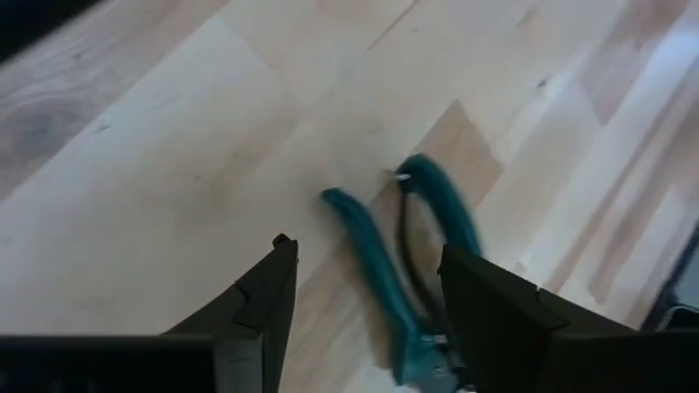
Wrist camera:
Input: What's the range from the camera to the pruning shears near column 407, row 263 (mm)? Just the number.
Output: 153
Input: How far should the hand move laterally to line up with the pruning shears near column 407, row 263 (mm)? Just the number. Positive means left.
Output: -14
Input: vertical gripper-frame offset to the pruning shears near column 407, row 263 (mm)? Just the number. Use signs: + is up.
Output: -23
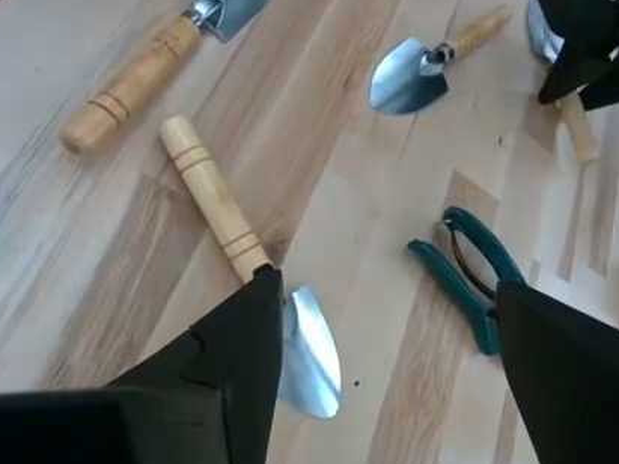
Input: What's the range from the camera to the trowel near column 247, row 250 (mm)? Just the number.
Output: 244
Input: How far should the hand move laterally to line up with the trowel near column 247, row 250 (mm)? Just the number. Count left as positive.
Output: 68
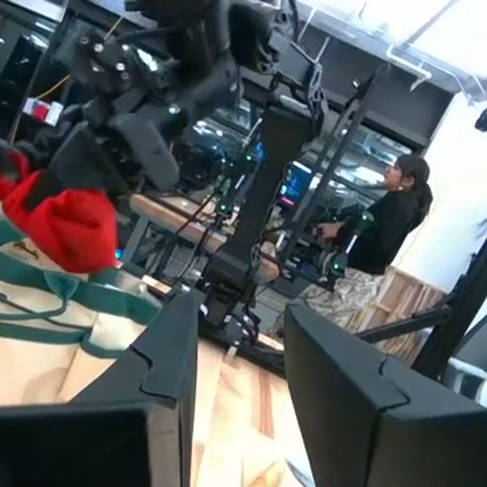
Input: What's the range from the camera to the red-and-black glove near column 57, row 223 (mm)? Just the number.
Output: 334
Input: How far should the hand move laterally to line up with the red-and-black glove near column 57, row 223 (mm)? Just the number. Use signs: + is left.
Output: 131
